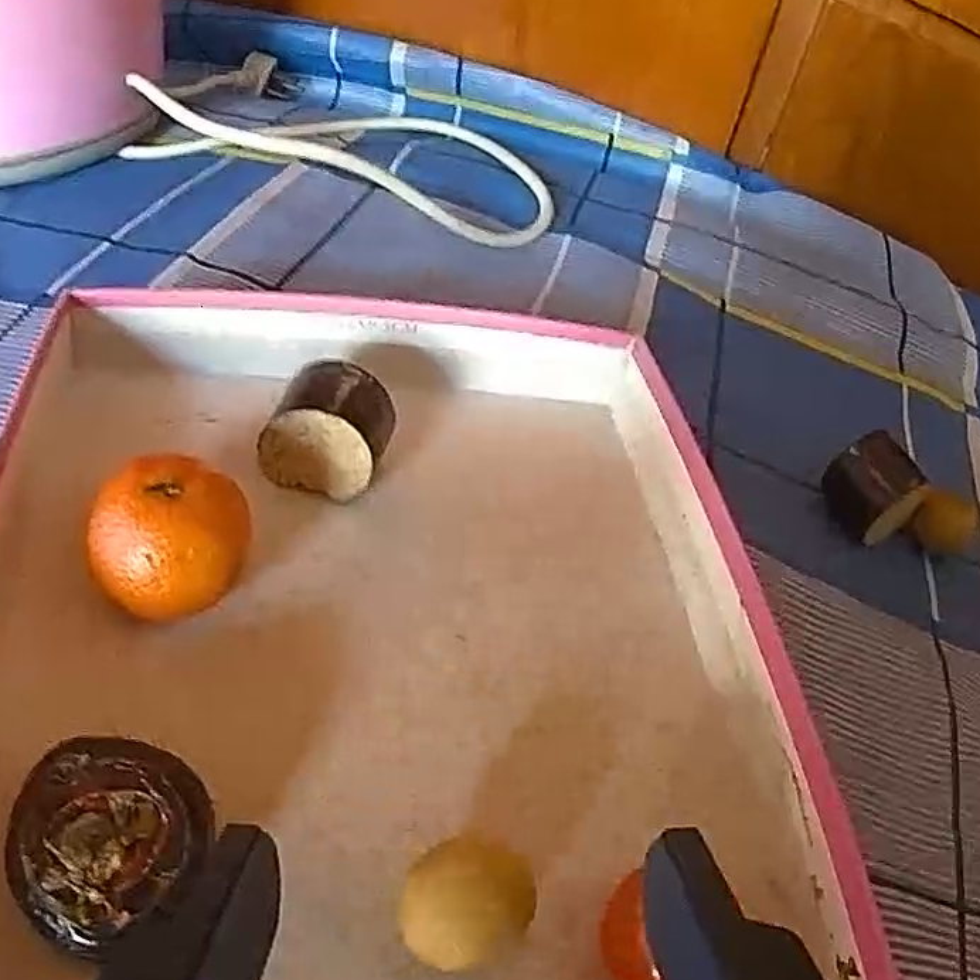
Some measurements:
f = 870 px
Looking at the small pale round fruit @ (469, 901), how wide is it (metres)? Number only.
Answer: 0.025
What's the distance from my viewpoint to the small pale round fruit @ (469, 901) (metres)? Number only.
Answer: 0.152
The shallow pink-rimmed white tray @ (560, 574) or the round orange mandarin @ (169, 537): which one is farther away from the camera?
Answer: shallow pink-rimmed white tray
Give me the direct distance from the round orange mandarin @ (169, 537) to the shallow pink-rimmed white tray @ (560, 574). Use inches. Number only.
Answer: 4.2
